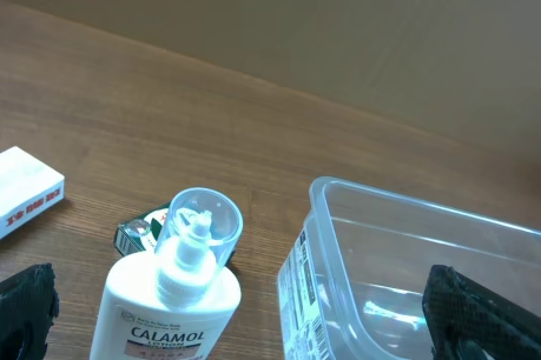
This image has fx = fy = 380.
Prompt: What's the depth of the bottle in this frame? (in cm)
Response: 15.3

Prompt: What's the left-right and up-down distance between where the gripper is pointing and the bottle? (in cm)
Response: left: 2.8, down: 4.7

